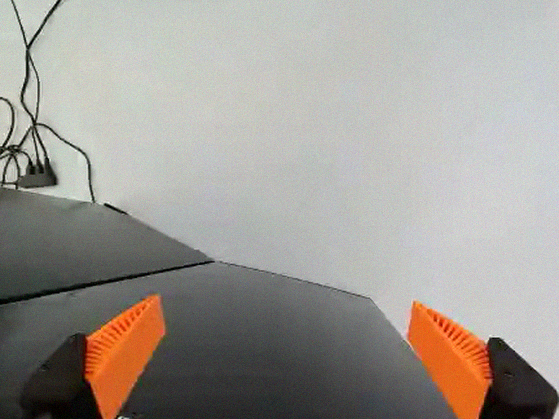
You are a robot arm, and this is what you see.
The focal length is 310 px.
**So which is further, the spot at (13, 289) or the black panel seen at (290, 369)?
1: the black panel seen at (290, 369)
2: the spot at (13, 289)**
2

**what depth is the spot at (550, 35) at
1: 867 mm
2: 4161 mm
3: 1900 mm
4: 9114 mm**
1

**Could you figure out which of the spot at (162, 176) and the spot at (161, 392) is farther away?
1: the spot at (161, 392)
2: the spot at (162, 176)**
2

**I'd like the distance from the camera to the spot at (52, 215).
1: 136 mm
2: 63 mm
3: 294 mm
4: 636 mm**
4

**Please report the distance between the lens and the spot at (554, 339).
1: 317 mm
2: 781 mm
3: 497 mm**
2

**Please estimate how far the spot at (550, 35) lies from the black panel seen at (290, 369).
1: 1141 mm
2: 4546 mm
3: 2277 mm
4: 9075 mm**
1

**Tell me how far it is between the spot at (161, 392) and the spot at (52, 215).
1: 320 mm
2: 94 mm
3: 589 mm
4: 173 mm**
3

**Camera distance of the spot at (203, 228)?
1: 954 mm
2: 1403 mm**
1

